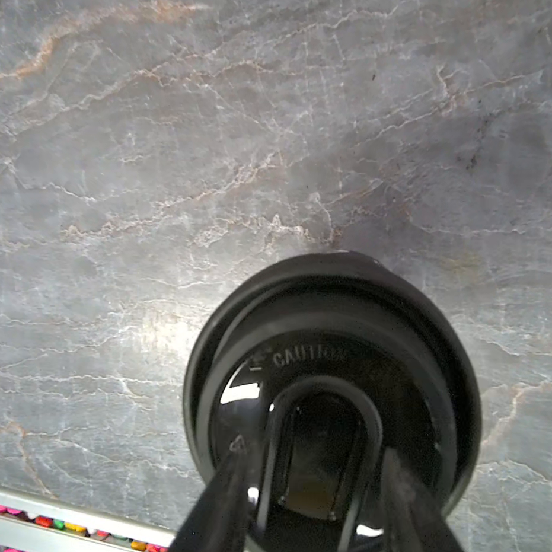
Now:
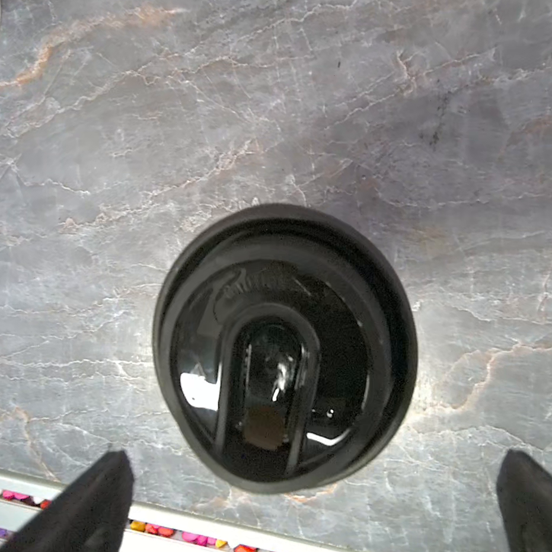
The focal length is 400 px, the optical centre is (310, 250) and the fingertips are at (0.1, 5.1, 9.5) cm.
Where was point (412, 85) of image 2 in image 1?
[452, 104]
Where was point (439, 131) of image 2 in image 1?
[478, 155]
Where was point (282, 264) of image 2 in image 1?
[343, 336]
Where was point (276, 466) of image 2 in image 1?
[323, 549]
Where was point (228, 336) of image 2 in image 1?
[277, 409]
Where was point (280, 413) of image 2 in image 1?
[329, 489]
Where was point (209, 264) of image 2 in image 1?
[258, 328]
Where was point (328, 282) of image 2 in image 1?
[394, 357]
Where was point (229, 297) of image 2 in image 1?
[280, 366]
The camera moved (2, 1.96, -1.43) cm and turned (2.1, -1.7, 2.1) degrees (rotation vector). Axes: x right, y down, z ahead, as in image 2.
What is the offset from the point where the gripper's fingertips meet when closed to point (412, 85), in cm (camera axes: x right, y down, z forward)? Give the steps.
In image 1: (452, 104)
Lens distortion: small
Without the rotation = (452, 104) rotated by (-2.1, 1.7, -2.1) degrees = (458, 114)
Disparity in x = 458 - 412 = 46 px
Pixels from centre = 458 - 310 = 148 px
Depth = (focal length · move right - pixels from centre · move ahead) / disparity = (400 · 2 - 148 · (-1.43)) / 46 = (800 - (-211.64)) / 46 = 1011.64 / 46 = 22.0 cm
Right of the camera ≈ 5.6 cm
Down from the camera ≈ -8.4 cm
Offset = (right, down, depth) - fingertips = (5.6, -8.4, 22.0) - (0.1, 5.1, 9.5) = (5.5, -13.5, 12.5) cm
Between the fingers? no
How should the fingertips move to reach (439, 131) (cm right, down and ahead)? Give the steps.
In image 1: (478, 155)
Lens distortion: small
Without the rotation = (478, 155) rotated by (-2.1, 1.7, -2.1) degrees = (487, 163)
Disparity in x = 487 - 439 = 48 px
Pixels from centre = 487 - 310 = 177 px
Depth = (focal length · move right - pixels from centre · move ahead) / disparity = (400 · 2 - 177 · (-1.43)) / 48 = (800 - (-253.11)) / 48 = 1053.11 / 48 = 21.9 cm
Right of the camera ≈ 7.1 cm
Down from the camera ≈ -6.1 cm
Offset = (right, down, depth) - fingertips = (7.1, -6.1, 21.9) - (0.1, 5.1, 9.5) = (7.0, -11.2, 12.4) cm
Between the fingers? no
